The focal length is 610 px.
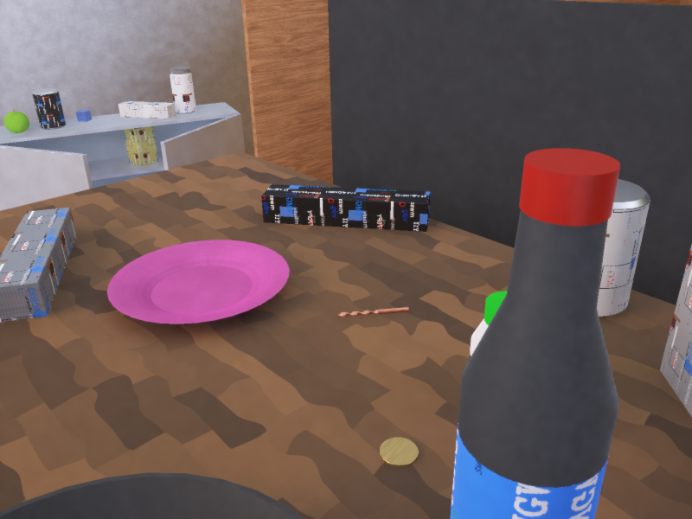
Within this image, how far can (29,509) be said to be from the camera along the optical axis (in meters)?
0.314

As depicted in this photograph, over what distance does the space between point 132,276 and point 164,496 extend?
322 mm

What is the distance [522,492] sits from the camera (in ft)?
0.760

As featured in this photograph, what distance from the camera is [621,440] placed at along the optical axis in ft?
1.345

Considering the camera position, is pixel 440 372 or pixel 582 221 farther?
pixel 440 372

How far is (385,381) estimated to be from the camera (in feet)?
1.549

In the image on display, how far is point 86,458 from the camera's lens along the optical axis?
40.4 centimetres

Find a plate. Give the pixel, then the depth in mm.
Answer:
(198, 281), 615 mm

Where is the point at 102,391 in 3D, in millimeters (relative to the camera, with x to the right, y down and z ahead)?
(-185, 100, 467)

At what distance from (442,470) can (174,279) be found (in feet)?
1.138

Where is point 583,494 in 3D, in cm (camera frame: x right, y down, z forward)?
(9.0, 8.9, 23.4)

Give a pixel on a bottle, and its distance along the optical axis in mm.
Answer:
(543, 356), 215 mm

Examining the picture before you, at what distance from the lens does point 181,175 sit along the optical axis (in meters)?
0.932

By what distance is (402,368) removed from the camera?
0.486m

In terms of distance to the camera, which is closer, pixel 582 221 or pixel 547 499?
pixel 582 221

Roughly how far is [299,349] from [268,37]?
122.7 centimetres

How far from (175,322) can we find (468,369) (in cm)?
33.8

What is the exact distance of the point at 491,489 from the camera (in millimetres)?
239

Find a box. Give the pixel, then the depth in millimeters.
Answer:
[35, 263], 585 millimeters

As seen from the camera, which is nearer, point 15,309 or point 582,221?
point 582,221
